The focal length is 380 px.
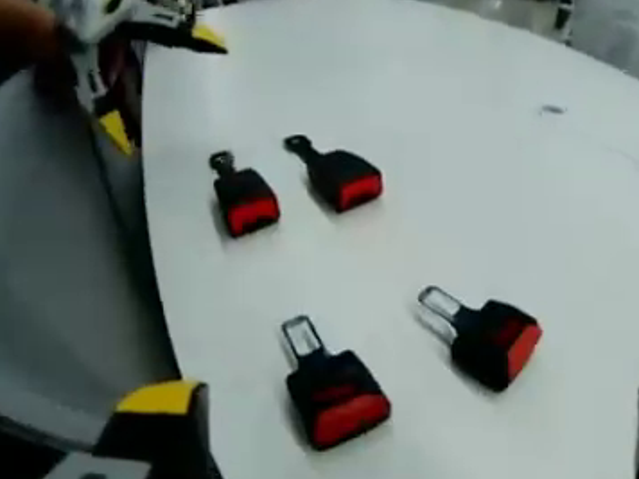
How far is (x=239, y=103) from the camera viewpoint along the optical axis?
54.8 centimetres

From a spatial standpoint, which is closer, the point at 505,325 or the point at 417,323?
the point at 505,325

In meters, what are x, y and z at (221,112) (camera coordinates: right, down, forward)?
(-0.151, -0.183, 0.529)

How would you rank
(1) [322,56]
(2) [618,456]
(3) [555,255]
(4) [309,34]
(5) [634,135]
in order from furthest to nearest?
(4) [309,34] → (1) [322,56] → (5) [634,135] → (3) [555,255] → (2) [618,456]

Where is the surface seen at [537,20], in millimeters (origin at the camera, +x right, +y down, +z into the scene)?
(2697, -2907, 3755)

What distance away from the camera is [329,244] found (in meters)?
0.313

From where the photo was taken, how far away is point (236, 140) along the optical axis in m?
0.457

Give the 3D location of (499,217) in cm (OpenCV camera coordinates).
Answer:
(16.6, -2.0, 32.3)

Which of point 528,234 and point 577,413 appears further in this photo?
point 528,234

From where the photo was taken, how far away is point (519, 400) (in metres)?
0.197

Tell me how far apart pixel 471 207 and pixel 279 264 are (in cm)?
18.4

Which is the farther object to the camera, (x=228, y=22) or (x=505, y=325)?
(x=228, y=22)

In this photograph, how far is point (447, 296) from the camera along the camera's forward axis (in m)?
0.258

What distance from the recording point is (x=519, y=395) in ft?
0.657

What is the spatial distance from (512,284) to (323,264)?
14.8 cm

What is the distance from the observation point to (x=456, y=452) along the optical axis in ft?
0.595

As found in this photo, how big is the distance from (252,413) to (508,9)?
558.1 cm

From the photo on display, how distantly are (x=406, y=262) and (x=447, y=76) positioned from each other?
47.7cm

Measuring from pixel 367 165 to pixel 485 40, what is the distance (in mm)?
807

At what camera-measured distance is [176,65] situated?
75.9cm

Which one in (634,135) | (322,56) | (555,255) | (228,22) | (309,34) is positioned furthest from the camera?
(228,22)

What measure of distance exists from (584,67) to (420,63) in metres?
0.493

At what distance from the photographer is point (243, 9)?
4.334ft
